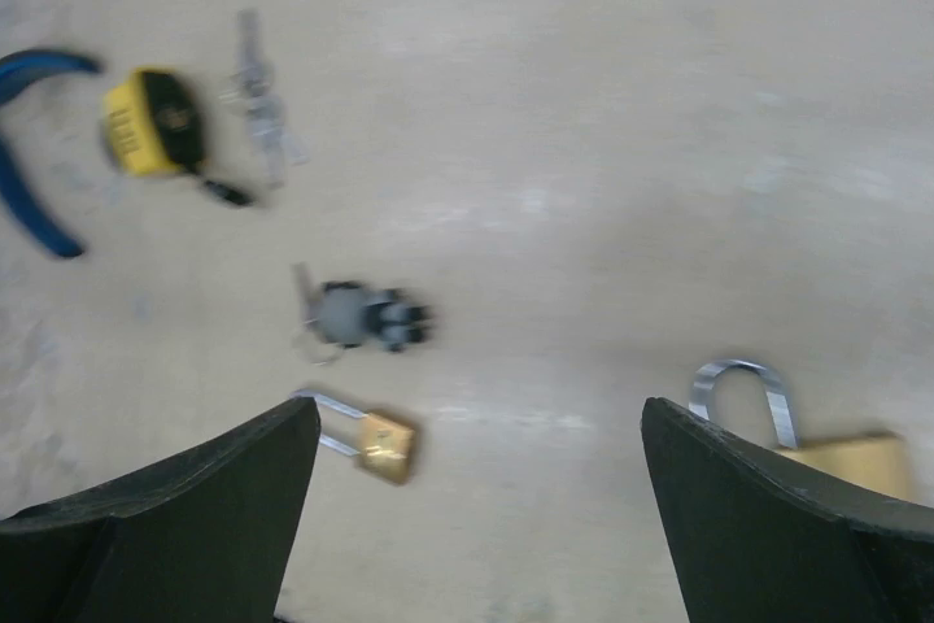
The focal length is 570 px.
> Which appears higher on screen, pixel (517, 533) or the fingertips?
the fingertips
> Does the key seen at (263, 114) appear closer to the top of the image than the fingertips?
yes
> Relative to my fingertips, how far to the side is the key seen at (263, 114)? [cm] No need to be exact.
11 cm to the left
